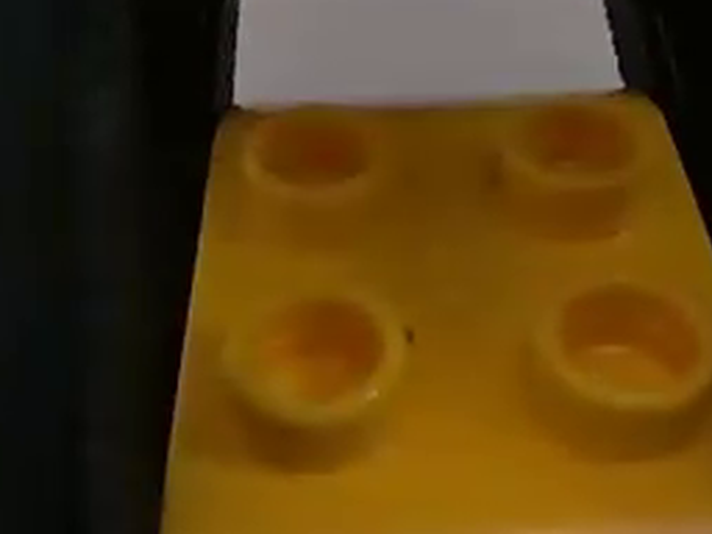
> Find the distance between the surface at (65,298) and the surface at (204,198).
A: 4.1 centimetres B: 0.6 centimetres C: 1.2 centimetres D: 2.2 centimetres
D
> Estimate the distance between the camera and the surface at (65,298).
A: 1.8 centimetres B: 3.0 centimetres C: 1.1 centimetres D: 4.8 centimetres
D
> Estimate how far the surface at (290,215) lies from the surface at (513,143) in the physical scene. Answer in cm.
1.5 centimetres.
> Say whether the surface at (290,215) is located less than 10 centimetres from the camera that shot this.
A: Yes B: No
A
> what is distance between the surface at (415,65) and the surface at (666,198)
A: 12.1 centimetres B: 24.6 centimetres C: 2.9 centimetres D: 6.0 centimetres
A
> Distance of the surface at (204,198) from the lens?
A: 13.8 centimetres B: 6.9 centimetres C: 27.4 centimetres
B
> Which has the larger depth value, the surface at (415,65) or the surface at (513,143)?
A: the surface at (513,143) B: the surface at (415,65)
B
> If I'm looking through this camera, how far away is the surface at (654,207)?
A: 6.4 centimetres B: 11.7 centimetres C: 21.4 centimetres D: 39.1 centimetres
A
